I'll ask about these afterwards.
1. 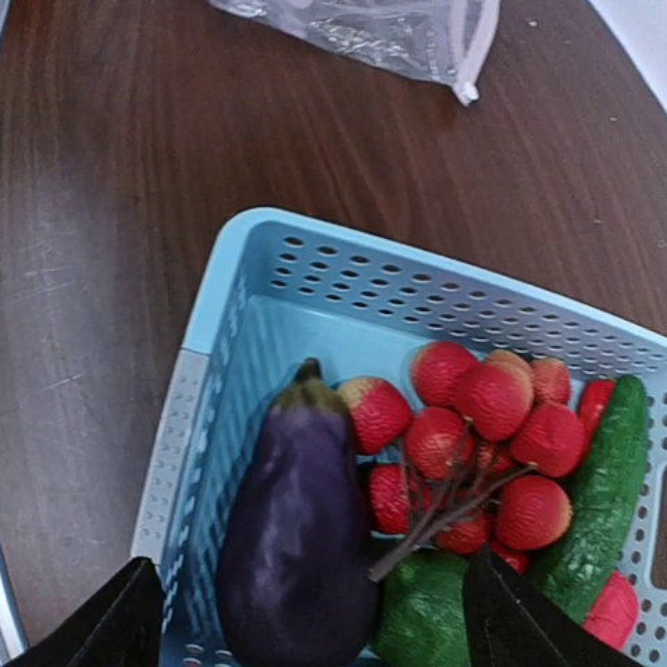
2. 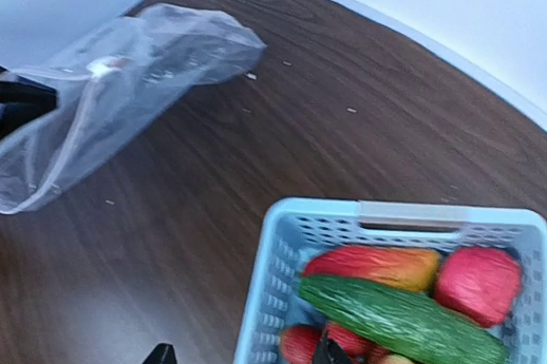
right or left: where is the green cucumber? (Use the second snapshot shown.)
Right.

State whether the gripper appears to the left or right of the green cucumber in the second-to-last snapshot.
Left.

